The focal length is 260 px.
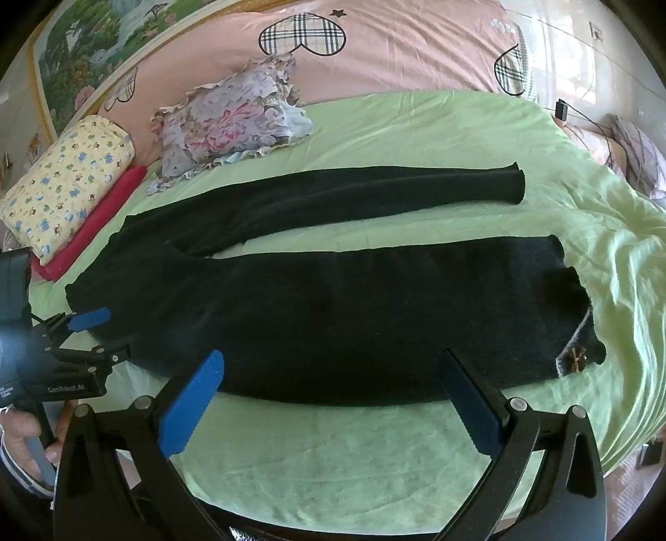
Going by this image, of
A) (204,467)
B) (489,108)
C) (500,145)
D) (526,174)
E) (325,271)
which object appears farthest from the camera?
(489,108)

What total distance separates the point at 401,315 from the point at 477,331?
4.8cm

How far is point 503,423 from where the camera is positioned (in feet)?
0.187

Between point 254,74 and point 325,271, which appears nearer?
point 325,271

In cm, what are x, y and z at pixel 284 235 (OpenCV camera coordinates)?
(-4.6, -4.0, 25.5)

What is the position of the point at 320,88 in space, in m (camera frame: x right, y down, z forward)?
(-0.026, -0.456, 0.504)

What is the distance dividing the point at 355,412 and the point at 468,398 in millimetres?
66

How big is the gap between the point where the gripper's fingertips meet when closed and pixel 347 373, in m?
0.022

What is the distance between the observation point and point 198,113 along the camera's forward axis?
0.473 metres

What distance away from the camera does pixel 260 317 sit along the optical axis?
18.0cm

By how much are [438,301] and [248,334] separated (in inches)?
5.12

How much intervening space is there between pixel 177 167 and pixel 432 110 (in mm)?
616

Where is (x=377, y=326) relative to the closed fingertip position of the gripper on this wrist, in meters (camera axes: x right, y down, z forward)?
(0.027, -0.006, 0.021)

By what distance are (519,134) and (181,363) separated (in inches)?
23.55

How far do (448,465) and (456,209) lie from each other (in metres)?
0.210

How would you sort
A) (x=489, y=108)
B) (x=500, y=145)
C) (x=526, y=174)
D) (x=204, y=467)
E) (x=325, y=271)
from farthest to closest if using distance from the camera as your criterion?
(x=489, y=108) > (x=500, y=145) > (x=526, y=174) > (x=325, y=271) > (x=204, y=467)

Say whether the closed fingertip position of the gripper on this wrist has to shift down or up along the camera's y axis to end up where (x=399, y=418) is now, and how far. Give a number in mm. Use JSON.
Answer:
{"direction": "down", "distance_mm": 38}

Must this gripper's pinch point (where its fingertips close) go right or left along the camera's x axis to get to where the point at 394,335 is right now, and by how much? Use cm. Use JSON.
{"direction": "right", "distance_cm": 3.6}

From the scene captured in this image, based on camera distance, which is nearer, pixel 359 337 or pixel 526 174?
pixel 359 337

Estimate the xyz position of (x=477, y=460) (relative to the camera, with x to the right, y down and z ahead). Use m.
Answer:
(0.073, 0.092, 0.087)

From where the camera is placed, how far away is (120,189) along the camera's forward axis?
561 millimetres

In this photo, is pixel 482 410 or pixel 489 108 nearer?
pixel 482 410

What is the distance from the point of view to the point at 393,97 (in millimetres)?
488

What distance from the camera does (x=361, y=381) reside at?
132mm

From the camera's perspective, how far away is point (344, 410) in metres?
0.126

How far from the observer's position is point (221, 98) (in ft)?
1.495

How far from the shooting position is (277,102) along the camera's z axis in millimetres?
472
